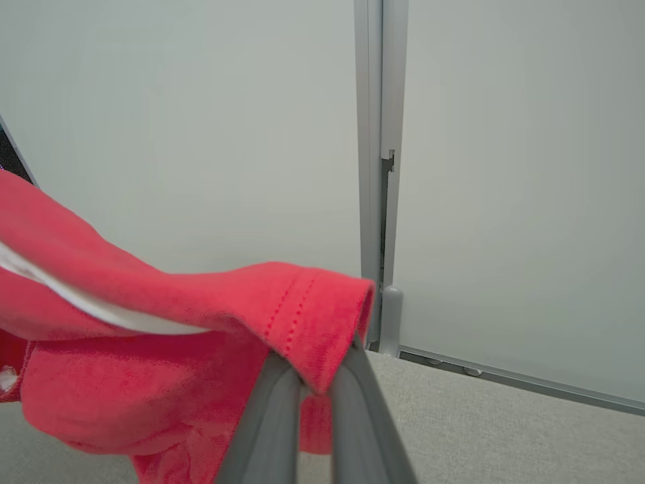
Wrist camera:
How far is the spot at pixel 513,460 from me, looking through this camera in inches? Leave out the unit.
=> 10.1
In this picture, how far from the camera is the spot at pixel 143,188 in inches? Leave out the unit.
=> 31.4
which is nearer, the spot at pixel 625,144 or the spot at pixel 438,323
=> spot at pixel 625,144
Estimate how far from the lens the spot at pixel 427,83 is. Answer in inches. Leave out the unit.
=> 19.0
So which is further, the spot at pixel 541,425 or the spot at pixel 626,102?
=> spot at pixel 626,102
